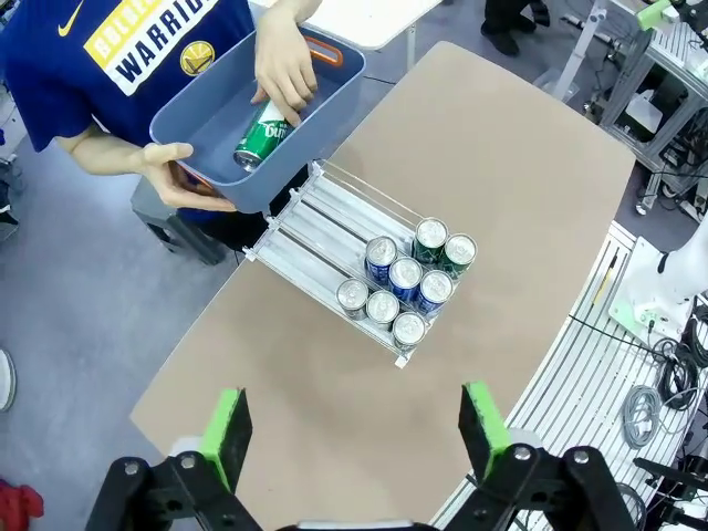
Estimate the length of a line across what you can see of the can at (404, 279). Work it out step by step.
Physical size ~ 4.8 cm
Edge pixels: (389, 275), (419, 283)
Apparent size = sqrt((419 - 389)**2 + (283 - 275)**2) = 31 px
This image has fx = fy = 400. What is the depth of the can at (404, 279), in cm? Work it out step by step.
Depth = focal length * physical size / apparent size = 400 * 4.8 / 31 = 61.9 cm
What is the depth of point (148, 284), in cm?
175.2
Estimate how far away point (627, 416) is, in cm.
74.5
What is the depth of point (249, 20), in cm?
60.5
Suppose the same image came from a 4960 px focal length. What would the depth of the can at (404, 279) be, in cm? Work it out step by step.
Depth = focal length * physical size / apparent size = 4960 * 4.8 / 31 = 768.0 cm
